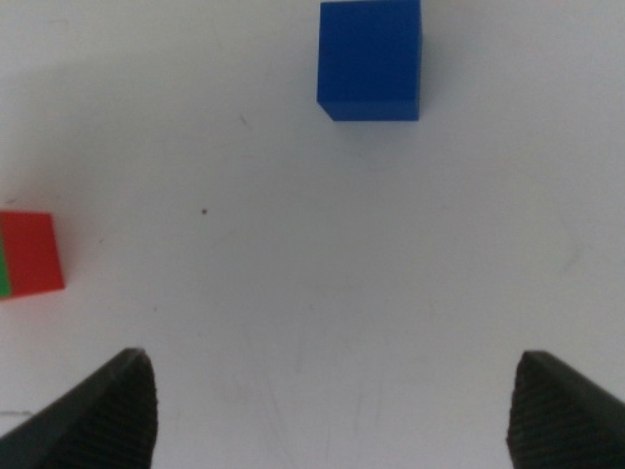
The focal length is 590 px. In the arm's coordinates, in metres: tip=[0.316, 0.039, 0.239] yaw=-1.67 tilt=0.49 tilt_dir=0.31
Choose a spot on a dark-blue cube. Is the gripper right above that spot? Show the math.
Dark-blue cube: at (370, 30)
Going straight down, the gripper lands at: (395, 331)
Gap right in the image ≈ -0.007 m
Gap up in the image ≈ 0.148 m
Image right, in the arm's axes = (cos(yaw), sin(yaw)) = (cos(-1.67), sin(-1.67)) = (-0.099, -0.995)
Image up, in the arm's axes = (-sin(yaw), cos(yaw)) = (0.995, -0.099)
Move = gap right * image right + gap up * image up = -0.007 * (-0.099, -0.995) + 0.148 * (0.995, -0.099) = (0.148, -0.008) m
Goal = tip + move = (0.316, 0.039) + (0.148, -0.008) = (0.464, 0.031) m
Distance to move = sqrt(0.148^2 + (-0.008)^2) = 0.148 m
Lined up (within 0.02 m)? 0.148 >= 0.02, so no
